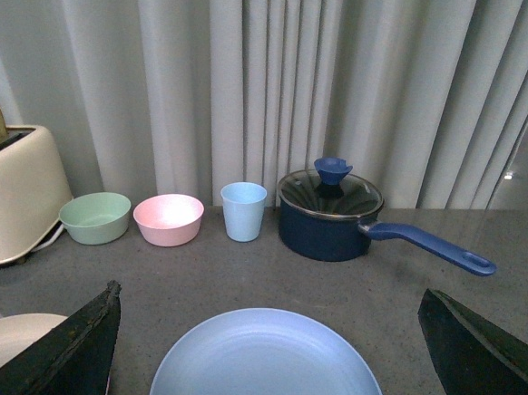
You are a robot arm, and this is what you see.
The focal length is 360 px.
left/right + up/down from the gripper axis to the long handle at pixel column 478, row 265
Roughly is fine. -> right: 27 cm, then down: 18 cm
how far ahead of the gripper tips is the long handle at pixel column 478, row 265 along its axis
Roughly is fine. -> ~25 cm
